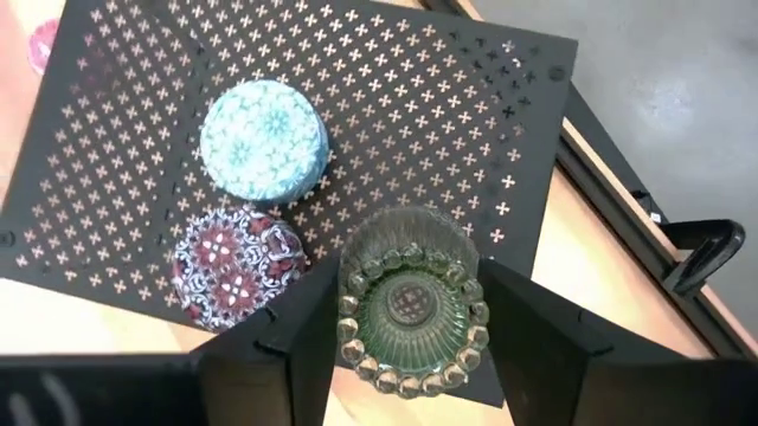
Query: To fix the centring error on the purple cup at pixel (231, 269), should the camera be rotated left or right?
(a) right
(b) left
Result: (b) left
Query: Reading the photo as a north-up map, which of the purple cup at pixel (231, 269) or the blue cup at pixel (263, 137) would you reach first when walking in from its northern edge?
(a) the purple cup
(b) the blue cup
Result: (b) the blue cup
